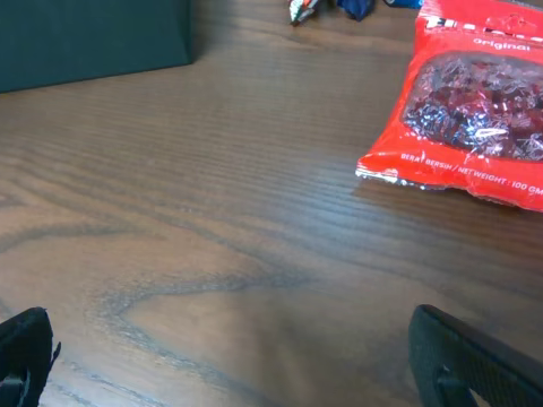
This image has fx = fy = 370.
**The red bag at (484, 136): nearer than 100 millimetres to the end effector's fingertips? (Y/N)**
N.

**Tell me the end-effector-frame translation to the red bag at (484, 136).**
129 millimetres to the right, then 26 millimetres up, then 107 millimetres forward.

